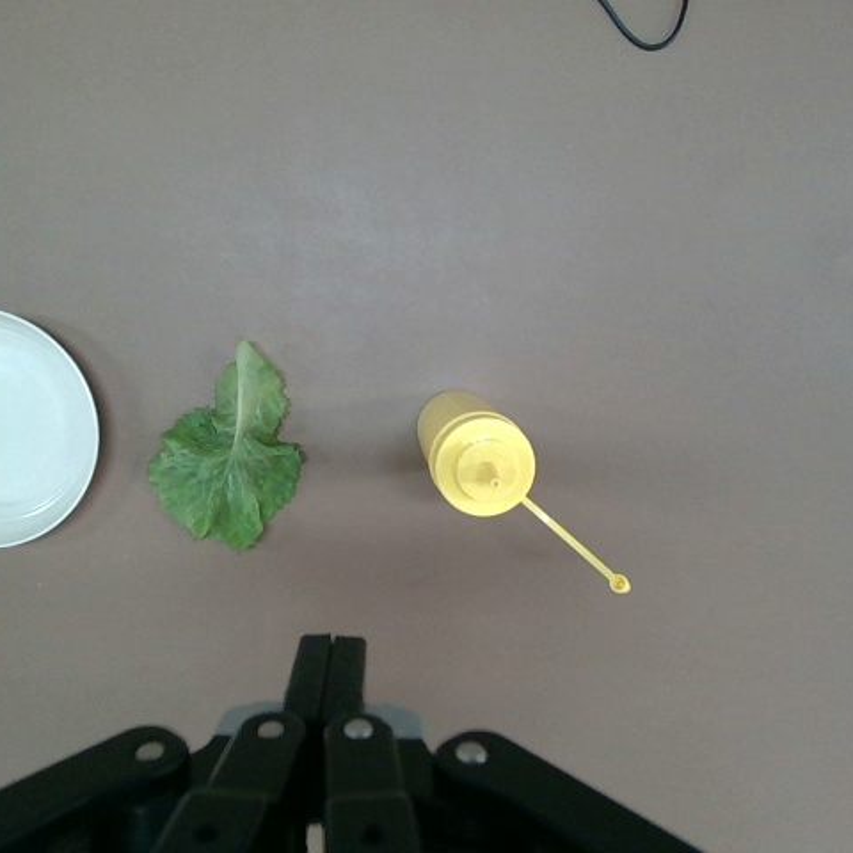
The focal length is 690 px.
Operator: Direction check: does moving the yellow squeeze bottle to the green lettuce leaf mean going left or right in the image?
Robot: left
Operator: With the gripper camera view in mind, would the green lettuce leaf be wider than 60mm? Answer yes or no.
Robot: yes
